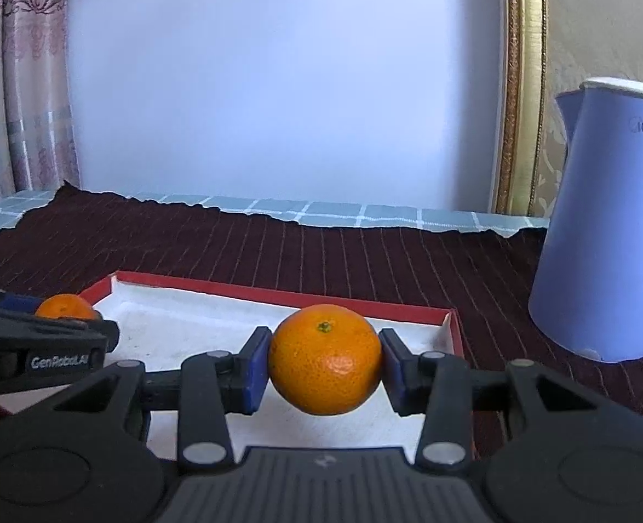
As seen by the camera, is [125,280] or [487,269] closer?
[125,280]

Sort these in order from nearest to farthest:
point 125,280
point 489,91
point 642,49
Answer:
point 125,280 → point 642,49 → point 489,91

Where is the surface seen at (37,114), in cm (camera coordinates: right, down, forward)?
(-89.1, -44.3, 98.6)

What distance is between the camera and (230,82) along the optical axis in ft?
2.878

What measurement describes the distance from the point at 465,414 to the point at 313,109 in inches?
33.80

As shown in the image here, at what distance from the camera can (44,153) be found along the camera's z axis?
1.045m

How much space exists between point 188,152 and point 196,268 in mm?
646

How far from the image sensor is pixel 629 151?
9.28 inches

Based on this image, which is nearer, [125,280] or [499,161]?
[125,280]

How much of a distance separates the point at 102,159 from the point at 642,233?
1279mm

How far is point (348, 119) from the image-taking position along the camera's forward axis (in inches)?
32.79

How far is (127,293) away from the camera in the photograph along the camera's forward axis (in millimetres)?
361

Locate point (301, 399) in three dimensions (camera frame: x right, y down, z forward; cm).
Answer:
(-0.6, 4.2, 11.8)

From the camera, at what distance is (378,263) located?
46.3 centimetres

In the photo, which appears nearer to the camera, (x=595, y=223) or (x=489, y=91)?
(x=595, y=223)

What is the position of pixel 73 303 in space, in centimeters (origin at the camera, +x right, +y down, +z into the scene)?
(-14.0, 2.6, 20.0)

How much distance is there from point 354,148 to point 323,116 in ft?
0.319

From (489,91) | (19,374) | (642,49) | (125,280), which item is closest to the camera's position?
(19,374)

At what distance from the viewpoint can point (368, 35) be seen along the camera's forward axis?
0.743 meters

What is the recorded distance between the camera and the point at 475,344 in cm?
32.1

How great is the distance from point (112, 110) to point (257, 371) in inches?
46.25

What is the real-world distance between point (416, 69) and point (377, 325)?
62.3 centimetres

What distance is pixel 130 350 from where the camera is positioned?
1.019 ft
